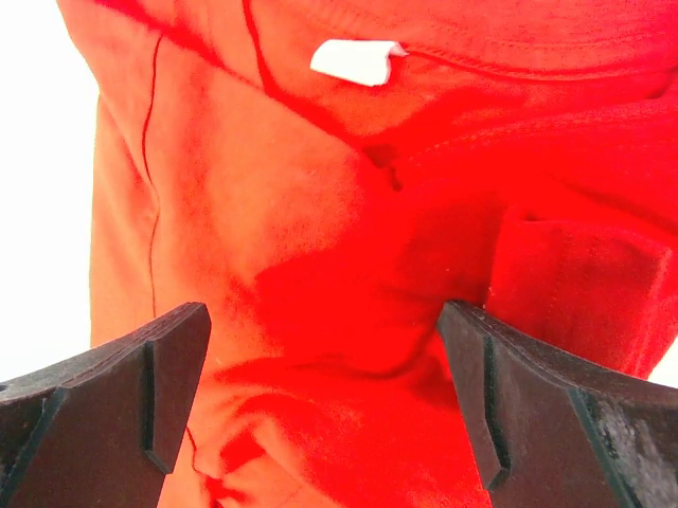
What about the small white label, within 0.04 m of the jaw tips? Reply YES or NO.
NO
